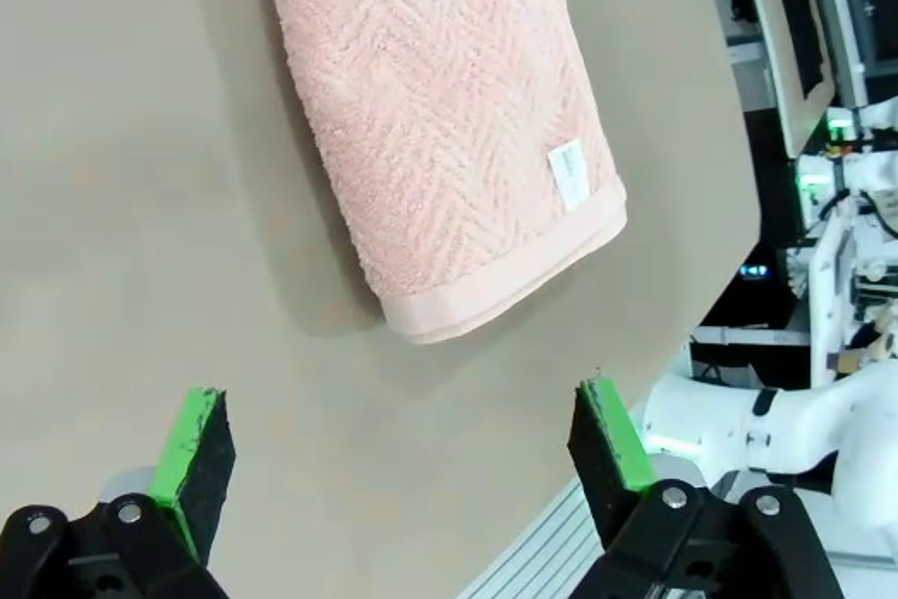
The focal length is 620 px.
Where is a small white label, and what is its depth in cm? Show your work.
Pixel: (567, 160)
Opposite edges: (563, 147), (581, 202)
Size in pixels = √((581 - 563)² + (202 - 147)²) = 58 px
Physical size ≈ 3.5 cm
Distance = focal length × physical size / size in pixels = 620 × 3.5 / 58 = 37.4 cm
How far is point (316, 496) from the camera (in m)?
0.295
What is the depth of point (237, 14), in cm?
28.0
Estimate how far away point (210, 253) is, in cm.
26.6
